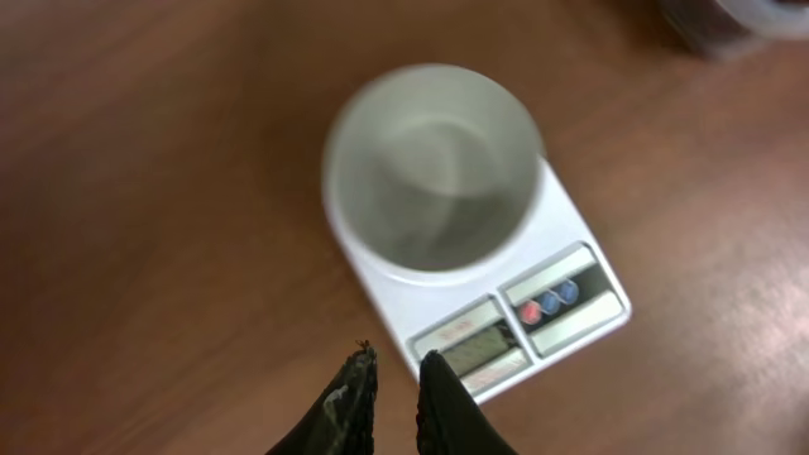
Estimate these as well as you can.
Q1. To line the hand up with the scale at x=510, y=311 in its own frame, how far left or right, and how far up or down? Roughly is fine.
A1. right 7 cm / down 11 cm

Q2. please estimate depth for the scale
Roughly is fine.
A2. around 29 cm

